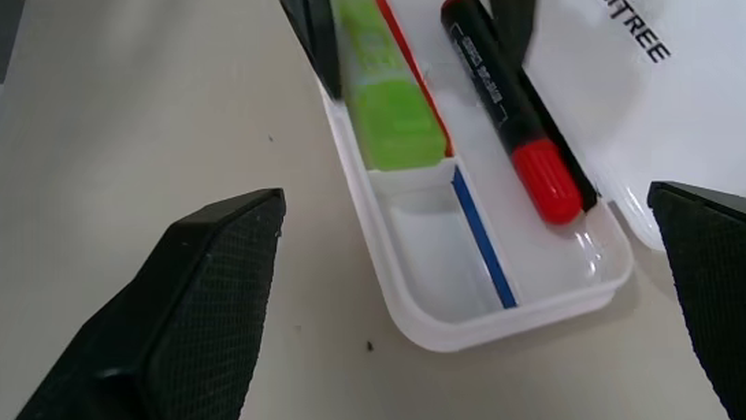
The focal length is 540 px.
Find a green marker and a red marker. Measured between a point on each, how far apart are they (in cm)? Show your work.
Green marker: pixel (397, 130), depth ≈ 19.3 cm
Red marker: pixel (537, 162), depth ≈ 20.1 cm
Offset across the image ≈ 5.3 cm
Depth offset = 20.1 - 19.3 = 0.8 cm
Straight-line distance = √(offset across the image² + depth offset²) = √(5.3² + 0.8²) = 5.4 cm
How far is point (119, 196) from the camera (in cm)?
18.4
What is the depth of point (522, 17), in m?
0.212
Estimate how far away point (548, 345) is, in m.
0.175
